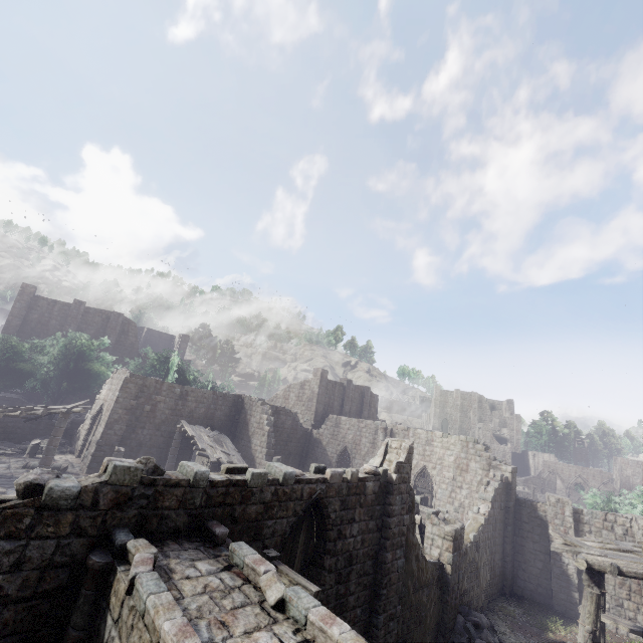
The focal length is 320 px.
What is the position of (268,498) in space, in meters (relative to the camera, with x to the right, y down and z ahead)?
(-1.32, 4.45, 8.07)

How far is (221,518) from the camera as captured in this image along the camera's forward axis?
7156 millimetres

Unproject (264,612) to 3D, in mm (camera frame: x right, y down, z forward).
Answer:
(-809, 4145, 4582)

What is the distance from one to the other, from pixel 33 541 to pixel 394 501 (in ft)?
33.7

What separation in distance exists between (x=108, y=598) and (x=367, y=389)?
40.7 meters

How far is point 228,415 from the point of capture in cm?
2897

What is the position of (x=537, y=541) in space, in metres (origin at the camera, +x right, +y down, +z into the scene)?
(14.14, 14.40, 21.09)

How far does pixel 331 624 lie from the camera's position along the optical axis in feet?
13.6

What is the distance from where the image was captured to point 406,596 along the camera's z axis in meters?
12.3

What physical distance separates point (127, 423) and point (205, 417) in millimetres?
5992

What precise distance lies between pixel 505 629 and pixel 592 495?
80.3 feet

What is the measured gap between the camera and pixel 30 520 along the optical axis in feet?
16.3

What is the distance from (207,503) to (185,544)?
820 millimetres

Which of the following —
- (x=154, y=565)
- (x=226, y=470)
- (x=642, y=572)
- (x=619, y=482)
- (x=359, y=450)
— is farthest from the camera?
(x=619, y=482)

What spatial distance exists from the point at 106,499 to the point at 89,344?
3420 centimetres

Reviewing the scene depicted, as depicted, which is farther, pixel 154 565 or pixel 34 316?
pixel 34 316

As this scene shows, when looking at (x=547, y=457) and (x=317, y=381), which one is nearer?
(x=317, y=381)

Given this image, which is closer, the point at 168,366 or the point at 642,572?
the point at 642,572

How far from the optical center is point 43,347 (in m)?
32.5

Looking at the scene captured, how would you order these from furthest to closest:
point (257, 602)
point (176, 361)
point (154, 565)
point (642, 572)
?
1. point (176, 361)
2. point (642, 572)
3. point (154, 565)
4. point (257, 602)

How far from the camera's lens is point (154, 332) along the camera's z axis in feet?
175

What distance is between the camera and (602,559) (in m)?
10.5

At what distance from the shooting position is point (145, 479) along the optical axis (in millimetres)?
6145
